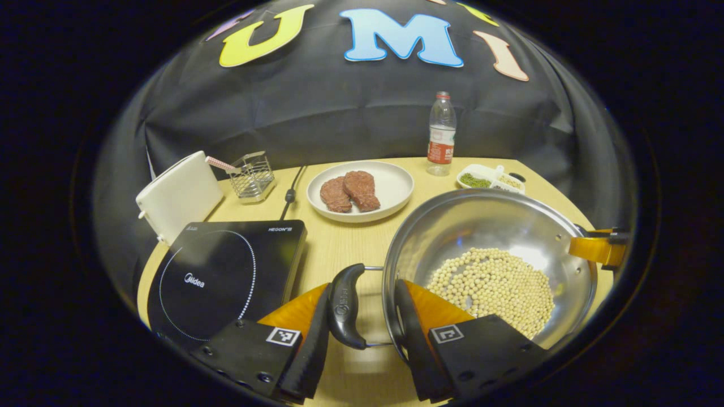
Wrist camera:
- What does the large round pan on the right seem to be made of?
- It seems to be made of shiny stainless steel.
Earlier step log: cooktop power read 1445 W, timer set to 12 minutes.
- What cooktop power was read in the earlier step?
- 1445 W
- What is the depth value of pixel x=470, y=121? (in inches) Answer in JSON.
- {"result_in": 16.3}
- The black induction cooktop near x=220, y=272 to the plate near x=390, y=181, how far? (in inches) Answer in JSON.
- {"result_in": 14.4}
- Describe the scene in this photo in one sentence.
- A gripper holds the handle of a metal pan over a wooden table set with cooking items, in front of a dark cloth backdrop with colorful letters.
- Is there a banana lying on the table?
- No, there isn't.
